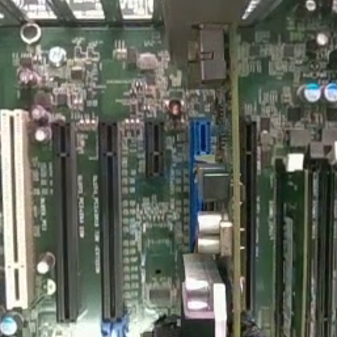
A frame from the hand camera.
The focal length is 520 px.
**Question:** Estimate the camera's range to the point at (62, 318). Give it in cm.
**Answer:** 23.5 cm

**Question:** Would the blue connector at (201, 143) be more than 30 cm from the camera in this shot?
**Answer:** no

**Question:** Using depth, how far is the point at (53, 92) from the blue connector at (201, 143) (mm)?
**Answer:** 70 mm

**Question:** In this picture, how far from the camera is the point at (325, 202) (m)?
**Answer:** 0.237 m

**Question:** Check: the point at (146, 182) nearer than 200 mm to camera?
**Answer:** no

